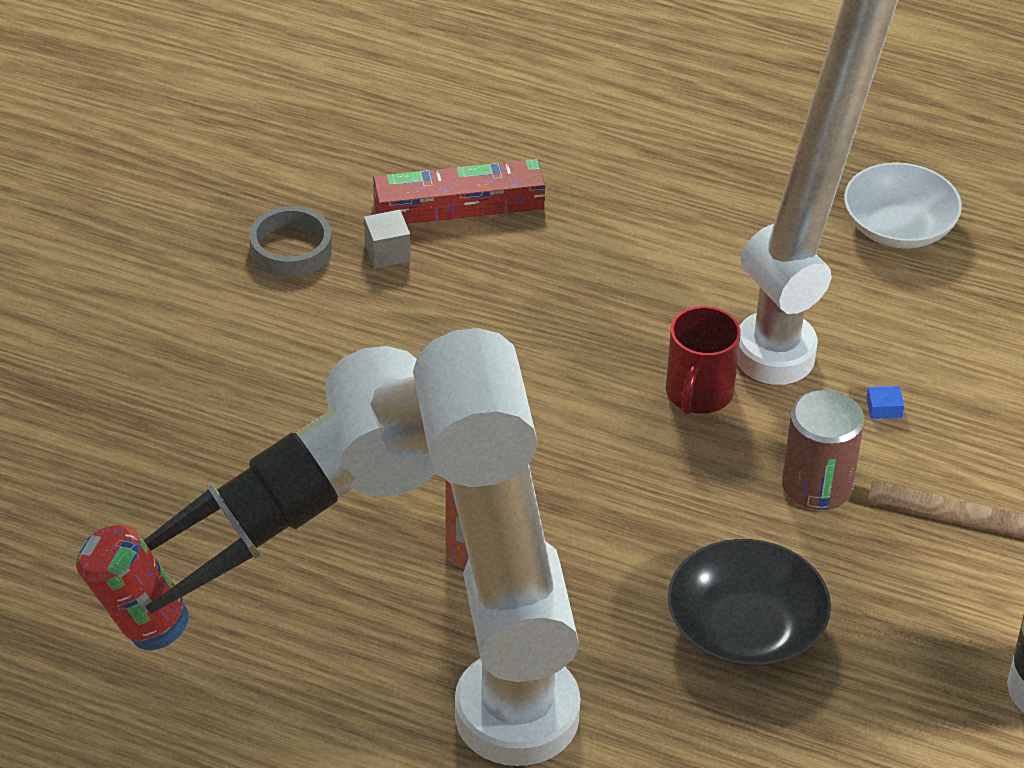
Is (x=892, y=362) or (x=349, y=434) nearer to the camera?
(x=349, y=434)

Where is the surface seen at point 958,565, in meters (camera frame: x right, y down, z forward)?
(0.452, 0.184, 2.720)

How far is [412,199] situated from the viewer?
9.965ft

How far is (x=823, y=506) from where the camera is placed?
2759 millimetres

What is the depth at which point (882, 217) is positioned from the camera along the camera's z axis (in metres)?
3.080

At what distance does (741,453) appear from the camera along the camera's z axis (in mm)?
2823

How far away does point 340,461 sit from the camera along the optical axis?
2336mm

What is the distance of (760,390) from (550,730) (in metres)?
0.537

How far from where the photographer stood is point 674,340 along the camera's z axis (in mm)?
2814

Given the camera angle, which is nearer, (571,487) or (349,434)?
(349,434)

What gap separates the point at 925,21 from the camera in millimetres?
3342

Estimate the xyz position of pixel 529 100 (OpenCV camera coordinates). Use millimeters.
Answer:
(21, -340, 3220)

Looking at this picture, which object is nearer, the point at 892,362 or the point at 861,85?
the point at 861,85

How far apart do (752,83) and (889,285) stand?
14.78 inches

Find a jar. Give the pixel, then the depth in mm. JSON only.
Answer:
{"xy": [131, 586], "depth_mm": 2305}

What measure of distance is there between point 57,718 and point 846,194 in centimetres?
109.0

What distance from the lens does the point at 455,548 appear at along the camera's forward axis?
2685mm

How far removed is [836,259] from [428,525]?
60.8 centimetres
